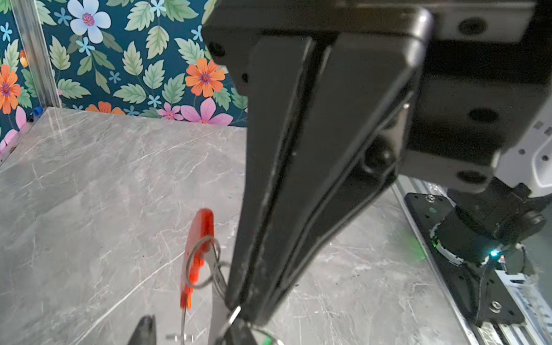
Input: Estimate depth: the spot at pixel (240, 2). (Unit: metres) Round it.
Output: 0.11 meters.
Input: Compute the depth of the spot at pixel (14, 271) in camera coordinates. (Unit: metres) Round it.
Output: 0.34 meters.
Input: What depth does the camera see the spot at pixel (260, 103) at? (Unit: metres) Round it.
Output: 0.10 meters.
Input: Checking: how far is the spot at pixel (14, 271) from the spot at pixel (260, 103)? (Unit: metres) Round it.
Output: 0.44 meters.
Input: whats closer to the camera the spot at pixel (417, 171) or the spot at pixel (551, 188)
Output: The spot at pixel (417, 171).
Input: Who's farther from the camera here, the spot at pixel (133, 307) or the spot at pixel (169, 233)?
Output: The spot at pixel (169, 233).
